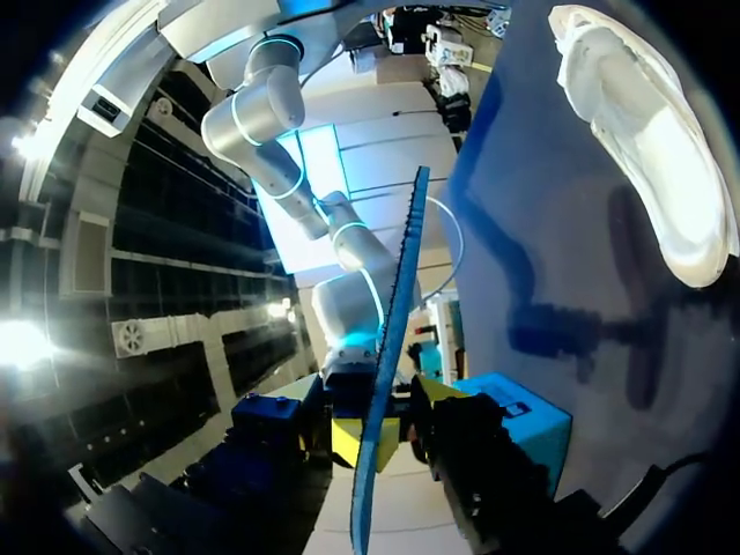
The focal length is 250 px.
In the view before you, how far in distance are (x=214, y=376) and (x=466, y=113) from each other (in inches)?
195.79

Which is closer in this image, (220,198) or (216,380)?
(216,380)

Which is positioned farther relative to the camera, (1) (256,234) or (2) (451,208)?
(1) (256,234)

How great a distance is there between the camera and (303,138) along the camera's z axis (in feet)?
4.46

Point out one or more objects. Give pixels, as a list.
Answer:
- shoe [648,152]
- insole [393,335]

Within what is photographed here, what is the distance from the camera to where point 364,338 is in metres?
0.36

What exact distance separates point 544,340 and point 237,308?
4.79m

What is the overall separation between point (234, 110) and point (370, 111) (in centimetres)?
253.0

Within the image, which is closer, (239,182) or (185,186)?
(185,186)

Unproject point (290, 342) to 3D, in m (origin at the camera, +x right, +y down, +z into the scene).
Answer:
(-1.857, 1.438, 5.580)

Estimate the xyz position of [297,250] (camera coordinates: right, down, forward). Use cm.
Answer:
(-54.4, -25.5, 183.6)

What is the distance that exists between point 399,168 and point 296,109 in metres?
2.02

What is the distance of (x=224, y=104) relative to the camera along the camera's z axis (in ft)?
0.92

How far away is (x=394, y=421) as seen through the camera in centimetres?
14.1

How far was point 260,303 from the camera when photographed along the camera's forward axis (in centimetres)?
487.1

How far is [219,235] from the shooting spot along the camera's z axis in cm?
389.4

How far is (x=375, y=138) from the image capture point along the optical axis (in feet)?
7.08

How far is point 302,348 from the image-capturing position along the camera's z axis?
5787 mm
